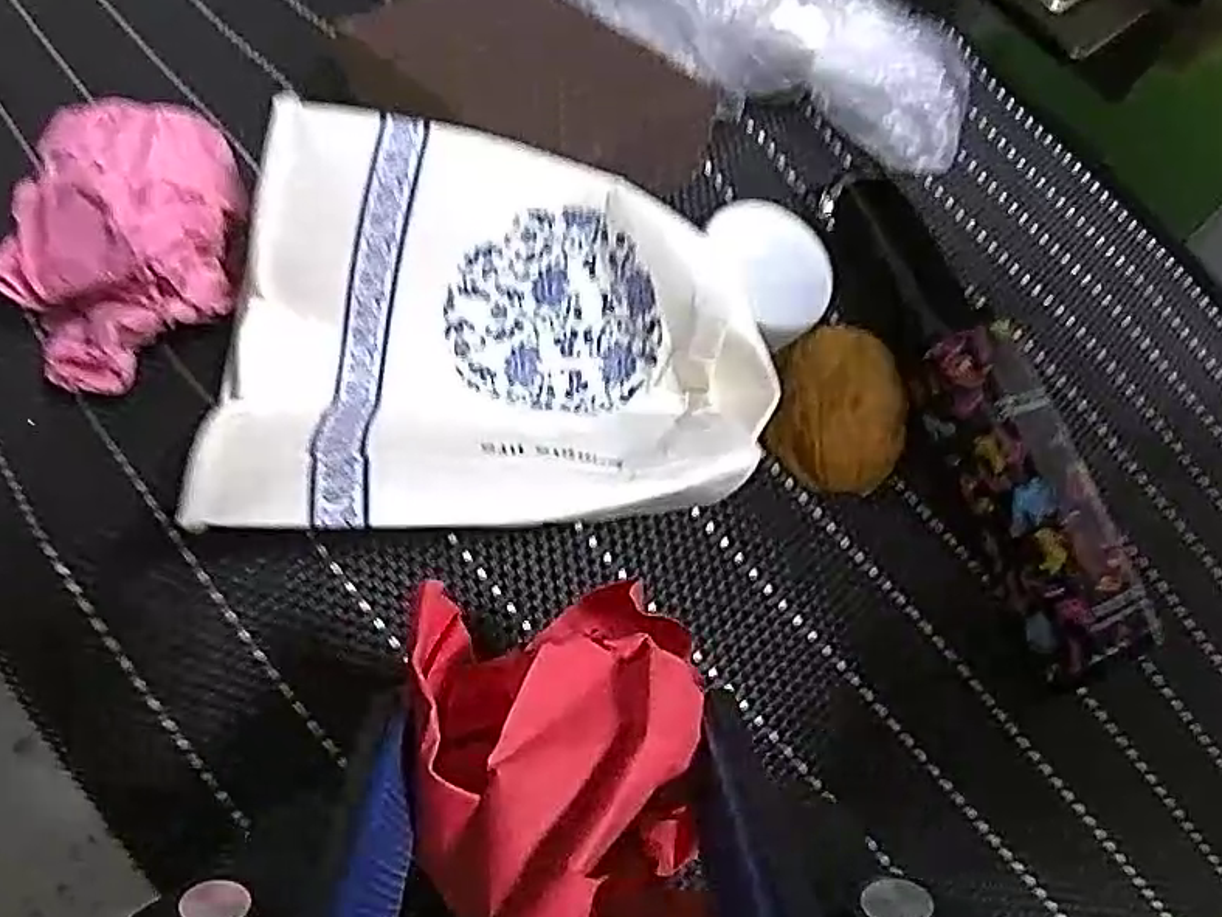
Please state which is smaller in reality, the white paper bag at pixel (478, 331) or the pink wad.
The pink wad.

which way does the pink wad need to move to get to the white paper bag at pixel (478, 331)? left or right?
Right.

